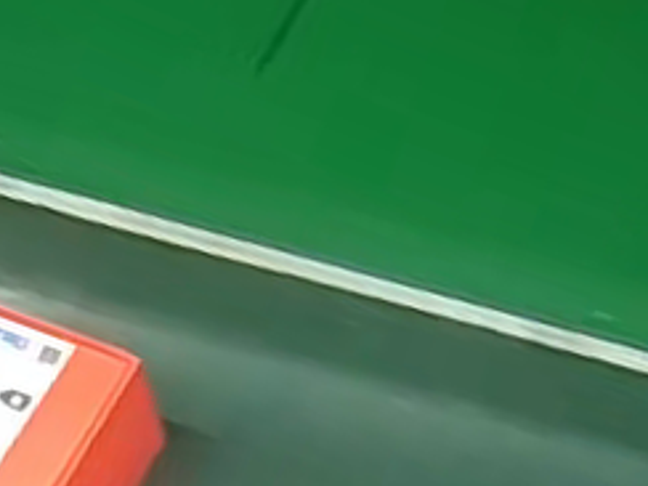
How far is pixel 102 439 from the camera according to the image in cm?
47.8

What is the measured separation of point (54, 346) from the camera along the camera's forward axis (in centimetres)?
49.0

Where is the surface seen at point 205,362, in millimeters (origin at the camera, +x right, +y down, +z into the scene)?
(-40, 42, 546)

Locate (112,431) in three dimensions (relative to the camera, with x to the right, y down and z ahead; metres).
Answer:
(-0.063, 0.058, 0.482)

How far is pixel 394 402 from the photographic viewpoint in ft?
1.755

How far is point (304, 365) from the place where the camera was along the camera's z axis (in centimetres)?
54.4

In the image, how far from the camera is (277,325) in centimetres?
55.3

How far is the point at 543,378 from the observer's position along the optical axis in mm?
533

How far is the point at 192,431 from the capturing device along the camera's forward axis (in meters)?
0.531

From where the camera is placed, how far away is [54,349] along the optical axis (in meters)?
0.490

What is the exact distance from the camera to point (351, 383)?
54.0 cm
